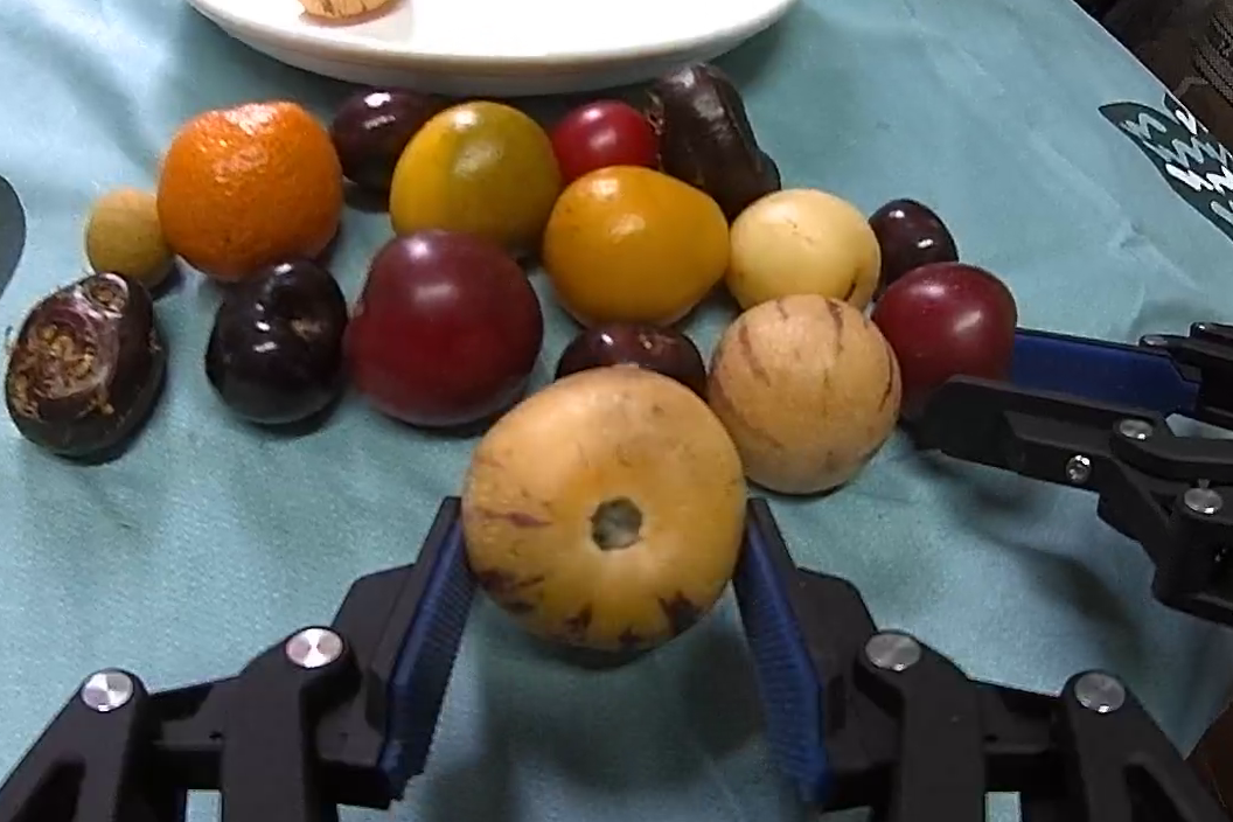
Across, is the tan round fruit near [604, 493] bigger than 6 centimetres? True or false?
False
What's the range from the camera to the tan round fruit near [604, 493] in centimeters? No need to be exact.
10 centimetres
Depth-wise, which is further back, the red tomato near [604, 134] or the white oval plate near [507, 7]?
The white oval plate
